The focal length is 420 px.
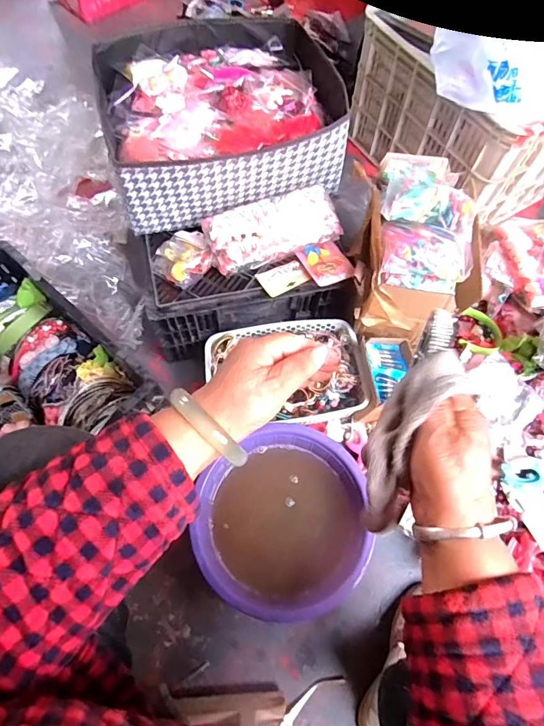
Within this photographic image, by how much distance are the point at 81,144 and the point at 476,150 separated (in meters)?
0.862

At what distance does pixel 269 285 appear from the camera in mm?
760

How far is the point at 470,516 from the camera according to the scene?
10.62 inches

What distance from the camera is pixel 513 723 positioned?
0.223 m

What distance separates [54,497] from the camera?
0.874 feet

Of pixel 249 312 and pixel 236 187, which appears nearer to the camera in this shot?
pixel 236 187

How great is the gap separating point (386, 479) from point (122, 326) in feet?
2.380

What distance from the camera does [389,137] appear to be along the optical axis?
3.612ft

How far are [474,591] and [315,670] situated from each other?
56.4cm

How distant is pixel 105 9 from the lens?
56.47 inches

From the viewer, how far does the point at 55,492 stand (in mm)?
268

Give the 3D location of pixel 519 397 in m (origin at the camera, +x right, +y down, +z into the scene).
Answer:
(0.493, 0.069, 0.833)

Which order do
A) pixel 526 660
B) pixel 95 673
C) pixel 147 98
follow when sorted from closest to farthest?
pixel 526 660
pixel 95 673
pixel 147 98

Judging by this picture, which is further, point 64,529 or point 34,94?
point 34,94

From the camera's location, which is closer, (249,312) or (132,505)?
(132,505)

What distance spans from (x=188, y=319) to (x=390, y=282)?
1.204 ft

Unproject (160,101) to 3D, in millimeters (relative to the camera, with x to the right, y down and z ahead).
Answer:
(-188, -442, 710)

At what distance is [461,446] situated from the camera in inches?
10.90

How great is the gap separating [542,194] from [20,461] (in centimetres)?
132.5

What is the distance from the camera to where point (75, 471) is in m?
0.275

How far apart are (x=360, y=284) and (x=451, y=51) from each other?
482 mm

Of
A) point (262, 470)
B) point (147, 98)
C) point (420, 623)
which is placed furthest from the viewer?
point (262, 470)

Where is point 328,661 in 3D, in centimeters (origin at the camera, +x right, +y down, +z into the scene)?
(9.3, 48.6, 68.2)
